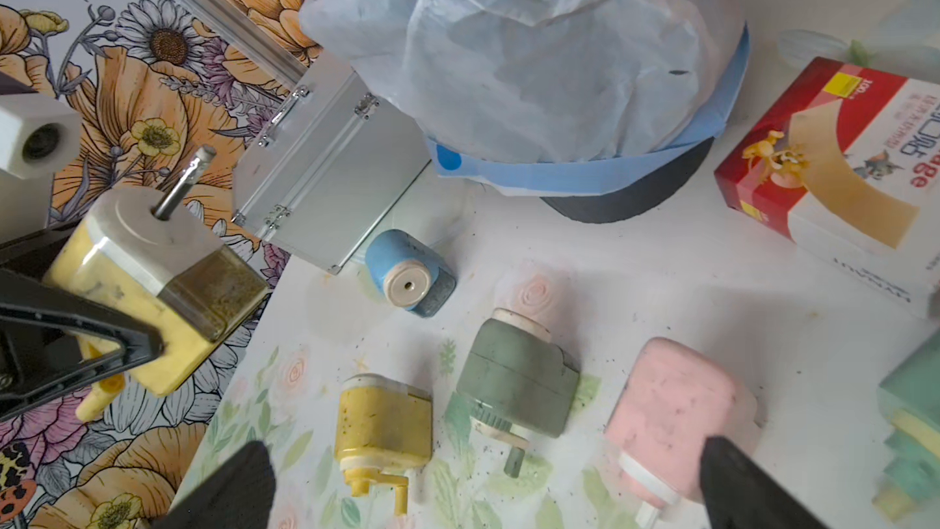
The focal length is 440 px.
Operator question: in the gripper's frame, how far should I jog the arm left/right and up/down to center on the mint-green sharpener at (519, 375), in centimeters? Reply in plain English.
To line the gripper up with the mint-green sharpener at (519, 375) in its own frame, it should move 2.2cm right and 14.0cm down.
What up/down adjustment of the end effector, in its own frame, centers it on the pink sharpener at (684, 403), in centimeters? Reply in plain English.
The up/down move of the end effector in its own frame that lines it up with the pink sharpener at (684, 403) is 9.6cm down.
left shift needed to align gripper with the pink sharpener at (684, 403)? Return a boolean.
False
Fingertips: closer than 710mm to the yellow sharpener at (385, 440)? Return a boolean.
True
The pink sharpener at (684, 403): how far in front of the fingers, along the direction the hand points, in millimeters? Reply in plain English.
The forward distance from the fingertips along the gripper's axis to the pink sharpener at (684, 403) is 98mm.
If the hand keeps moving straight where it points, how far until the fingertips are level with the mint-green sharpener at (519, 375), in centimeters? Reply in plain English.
The fingertips would come level with the mint-green sharpener at (519, 375) after a forward move of 15.6cm.
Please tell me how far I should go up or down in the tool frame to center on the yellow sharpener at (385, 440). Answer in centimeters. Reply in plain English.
The gripper's vertical error to the yellow sharpener at (385, 440), expressed in its own frame, is 23.4cm down.
